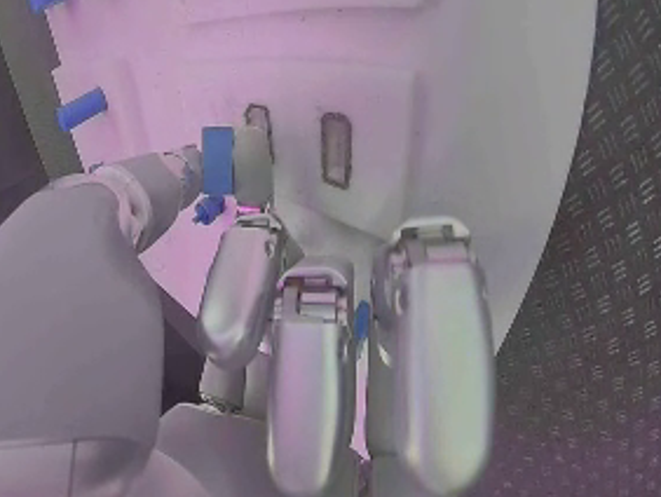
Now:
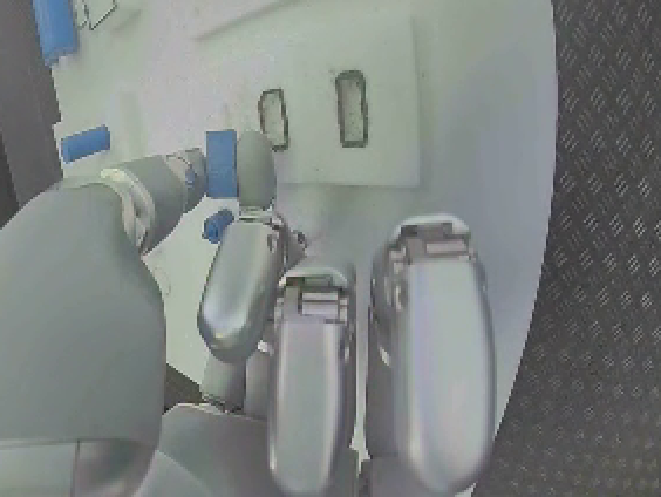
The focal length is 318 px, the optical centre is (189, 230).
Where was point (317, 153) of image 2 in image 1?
[301, 178]
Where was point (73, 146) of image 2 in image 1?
[70, 112]
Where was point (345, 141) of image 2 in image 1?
[327, 178]
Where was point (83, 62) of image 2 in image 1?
[76, 14]
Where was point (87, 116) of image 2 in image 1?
[83, 73]
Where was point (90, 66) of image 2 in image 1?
[83, 21]
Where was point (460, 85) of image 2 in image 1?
[456, 157]
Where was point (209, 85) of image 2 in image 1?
[198, 76]
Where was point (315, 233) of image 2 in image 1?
[297, 239]
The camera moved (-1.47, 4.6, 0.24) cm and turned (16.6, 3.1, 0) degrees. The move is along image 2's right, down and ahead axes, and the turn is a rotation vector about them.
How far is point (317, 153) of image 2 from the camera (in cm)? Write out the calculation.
Match in image 1: (301, 178)
Lens distortion: too large to triangulate
Estimated depth ≈ 12.6 cm
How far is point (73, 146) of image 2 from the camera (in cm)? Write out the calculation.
Match in image 1: (70, 112)
Lens distortion: too large to triangulate
Estimated depth ≈ 21.6 cm
